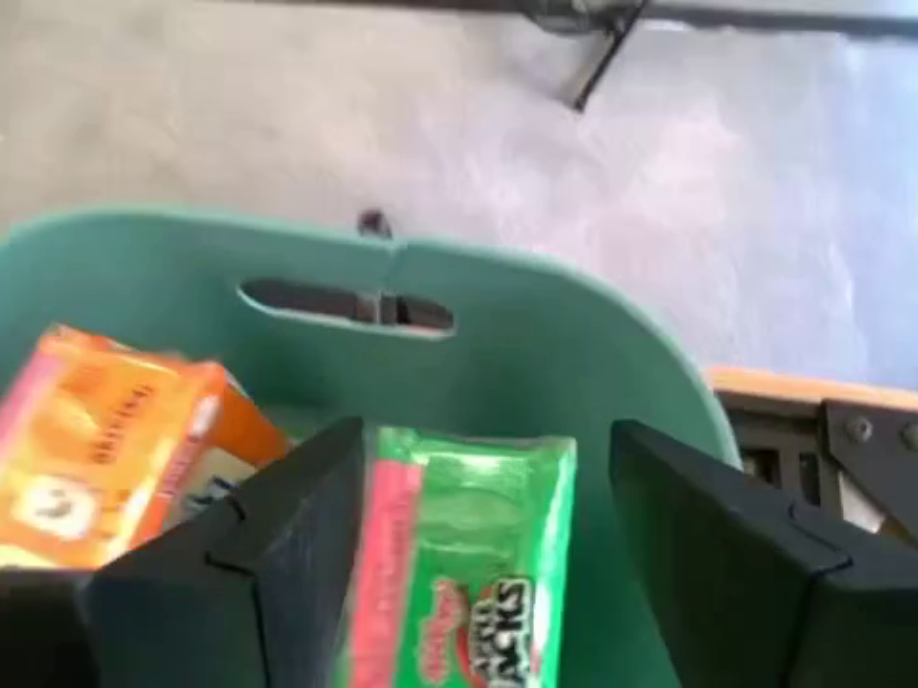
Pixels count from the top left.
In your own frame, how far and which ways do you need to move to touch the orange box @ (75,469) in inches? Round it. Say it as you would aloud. three inches left, zero inches down, zero inches forward
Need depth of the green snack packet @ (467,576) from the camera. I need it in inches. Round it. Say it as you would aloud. four inches
